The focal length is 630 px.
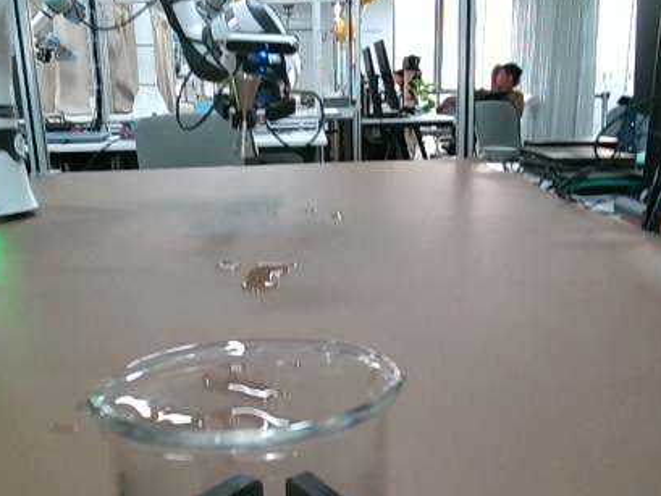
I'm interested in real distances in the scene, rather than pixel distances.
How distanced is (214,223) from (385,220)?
269 millimetres

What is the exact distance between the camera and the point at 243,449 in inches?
3.75

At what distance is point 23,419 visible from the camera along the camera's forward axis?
40.2 cm

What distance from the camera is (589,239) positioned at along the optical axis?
2.737 feet

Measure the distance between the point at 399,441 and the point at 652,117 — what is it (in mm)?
990

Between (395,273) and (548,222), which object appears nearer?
(395,273)

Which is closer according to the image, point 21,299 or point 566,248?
point 21,299

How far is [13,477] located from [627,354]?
1.405ft

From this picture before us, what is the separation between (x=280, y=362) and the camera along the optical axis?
0.163 meters

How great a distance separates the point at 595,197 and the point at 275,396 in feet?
3.882

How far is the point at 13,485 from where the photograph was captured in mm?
333

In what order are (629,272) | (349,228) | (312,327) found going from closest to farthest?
(312,327) < (629,272) < (349,228)

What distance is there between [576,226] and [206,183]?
2.735ft

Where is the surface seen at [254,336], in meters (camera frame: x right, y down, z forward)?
(-0.065, 0.076, 0.532)

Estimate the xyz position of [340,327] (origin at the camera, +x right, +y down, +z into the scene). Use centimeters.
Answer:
(0.8, 6.9, 54.9)

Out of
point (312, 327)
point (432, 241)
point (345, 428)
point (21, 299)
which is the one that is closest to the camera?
point (345, 428)

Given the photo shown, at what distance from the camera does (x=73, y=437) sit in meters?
0.381

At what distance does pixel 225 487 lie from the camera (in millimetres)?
95

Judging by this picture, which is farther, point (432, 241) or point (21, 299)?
point (432, 241)

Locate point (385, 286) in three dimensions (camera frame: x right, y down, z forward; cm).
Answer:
(5.8, 4.1, 66.0)

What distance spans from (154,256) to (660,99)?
910mm

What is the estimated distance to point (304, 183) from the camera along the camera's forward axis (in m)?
1.388

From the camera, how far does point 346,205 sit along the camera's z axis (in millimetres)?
1111
